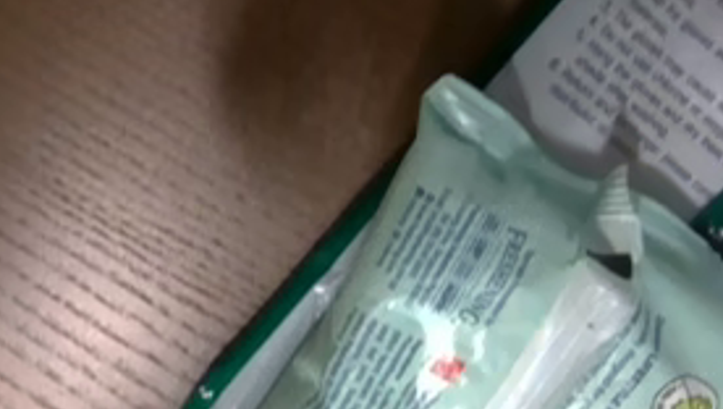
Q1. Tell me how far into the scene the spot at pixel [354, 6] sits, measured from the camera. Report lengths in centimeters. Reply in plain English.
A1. From the viewpoint of this photo, the spot at pixel [354, 6] is 18.6 centimeters away.

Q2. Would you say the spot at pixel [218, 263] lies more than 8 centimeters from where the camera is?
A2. yes

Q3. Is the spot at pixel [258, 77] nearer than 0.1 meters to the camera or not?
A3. no

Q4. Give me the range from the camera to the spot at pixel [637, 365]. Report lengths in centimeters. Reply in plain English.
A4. Measured from the camera, the spot at pixel [637, 365] is 16.6 centimeters away.

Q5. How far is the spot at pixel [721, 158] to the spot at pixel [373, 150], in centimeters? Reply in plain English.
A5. The estimated distance from the spot at pixel [373, 150] to the spot at pixel [721, 158] is 6.9 centimeters.

